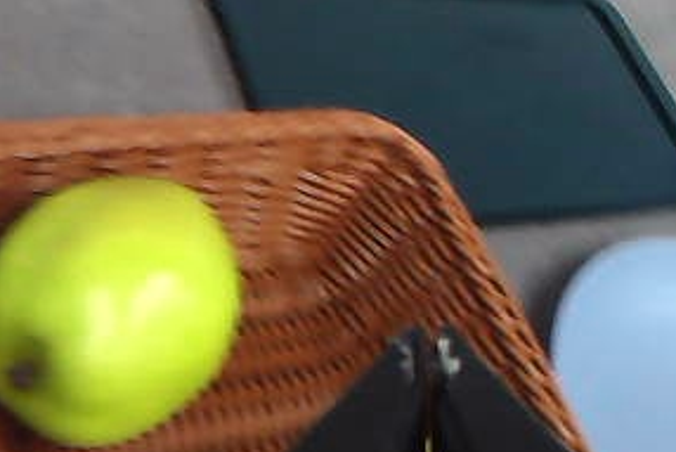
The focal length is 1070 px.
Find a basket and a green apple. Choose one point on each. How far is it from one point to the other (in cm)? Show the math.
Basket: at (360, 247), depth ≈ 41.2 cm
Green apple: at (109, 294), depth ≈ 28.7 cm
Offset across the image ≈ 5.9 cm
Depth offset = 41.2 - 28.7 = 12.5 cm
Total distance = √(offset across the image² + depth offset²) = √(5.9² + 12.5²) = 13.8 cm
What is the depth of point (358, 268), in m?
0.41
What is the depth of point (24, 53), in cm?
43.3
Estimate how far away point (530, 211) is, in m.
0.50
